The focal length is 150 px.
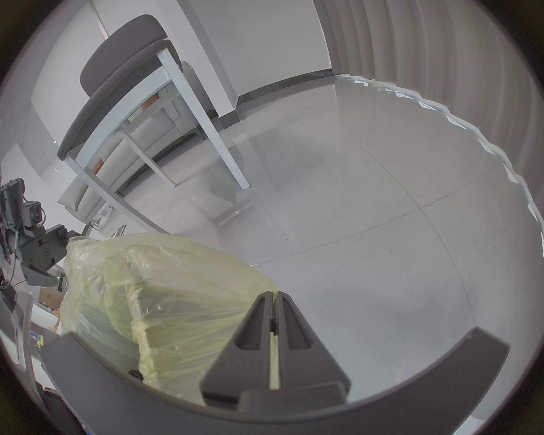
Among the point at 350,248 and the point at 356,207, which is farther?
the point at 356,207

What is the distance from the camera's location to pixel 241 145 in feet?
2.200

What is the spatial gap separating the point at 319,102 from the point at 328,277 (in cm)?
98.1

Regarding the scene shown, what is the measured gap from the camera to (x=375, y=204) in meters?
0.285

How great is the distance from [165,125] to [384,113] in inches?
51.85

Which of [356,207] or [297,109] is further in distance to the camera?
[297,109]

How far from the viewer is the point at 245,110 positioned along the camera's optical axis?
1118 millimetres

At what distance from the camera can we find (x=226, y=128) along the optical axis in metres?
0.956

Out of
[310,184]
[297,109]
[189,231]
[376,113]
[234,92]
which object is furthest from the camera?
[234,92]

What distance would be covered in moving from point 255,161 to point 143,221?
1.443ft

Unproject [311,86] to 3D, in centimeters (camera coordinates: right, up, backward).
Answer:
(37.1, 122.4, -106.1)

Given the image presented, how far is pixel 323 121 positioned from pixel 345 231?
21.79 inches

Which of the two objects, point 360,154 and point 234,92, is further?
point 234,92

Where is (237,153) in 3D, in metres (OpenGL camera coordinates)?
(-0.158, 0.294, -0.631)

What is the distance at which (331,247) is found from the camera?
27.3 centimetres

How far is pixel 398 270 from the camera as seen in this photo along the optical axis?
20.2 cm

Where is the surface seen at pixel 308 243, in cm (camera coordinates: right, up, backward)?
(7.4, -5.2, -29.4)

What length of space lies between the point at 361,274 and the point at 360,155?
342mm

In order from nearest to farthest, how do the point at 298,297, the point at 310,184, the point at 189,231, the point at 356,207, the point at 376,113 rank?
the point at 298,297, the point at 356,207, the point at 310,184, the point at 189,231, the point at 376,113

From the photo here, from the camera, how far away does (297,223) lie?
1.076 feet

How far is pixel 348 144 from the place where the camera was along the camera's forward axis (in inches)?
16.79

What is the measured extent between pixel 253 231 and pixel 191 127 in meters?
1.011

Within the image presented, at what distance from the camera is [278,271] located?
282mm
